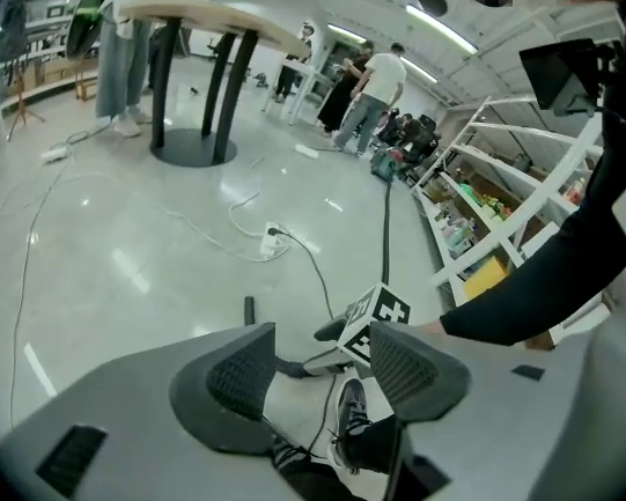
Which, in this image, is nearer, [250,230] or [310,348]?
[310,348]

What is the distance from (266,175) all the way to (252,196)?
10.30 inches

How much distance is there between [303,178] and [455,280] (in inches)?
53.09

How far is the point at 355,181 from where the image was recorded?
1.718 metres

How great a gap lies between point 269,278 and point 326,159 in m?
1.576

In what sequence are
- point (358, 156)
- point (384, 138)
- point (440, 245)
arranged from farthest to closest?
point (384, 138) → point (358, 156) → point (440, 245)

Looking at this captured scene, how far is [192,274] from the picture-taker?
53.8 centimetres

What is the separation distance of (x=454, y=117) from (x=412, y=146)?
11.938 feet

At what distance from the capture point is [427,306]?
1.010 metres

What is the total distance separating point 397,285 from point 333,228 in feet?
1.725

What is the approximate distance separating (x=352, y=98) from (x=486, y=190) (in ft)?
7.640

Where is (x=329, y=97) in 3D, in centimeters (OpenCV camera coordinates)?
(21.2, -233.6, 212.2)

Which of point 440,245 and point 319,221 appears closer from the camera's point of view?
point 319,221

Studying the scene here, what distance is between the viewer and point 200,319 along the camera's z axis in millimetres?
474

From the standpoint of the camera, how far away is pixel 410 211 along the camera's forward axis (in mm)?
2009

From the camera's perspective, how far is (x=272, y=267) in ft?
2.287

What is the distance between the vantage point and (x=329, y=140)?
2.375m

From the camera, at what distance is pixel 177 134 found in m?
0.927

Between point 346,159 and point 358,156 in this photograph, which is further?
point 358,156

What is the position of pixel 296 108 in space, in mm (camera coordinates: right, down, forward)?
(-242, -1857, 1887)

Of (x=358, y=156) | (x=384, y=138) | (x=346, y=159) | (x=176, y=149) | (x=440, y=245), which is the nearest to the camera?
(x=176, y=149)

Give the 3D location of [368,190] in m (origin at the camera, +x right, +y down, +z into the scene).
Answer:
(0.583, -0.635, 1.722)

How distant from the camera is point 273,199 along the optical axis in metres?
0.951
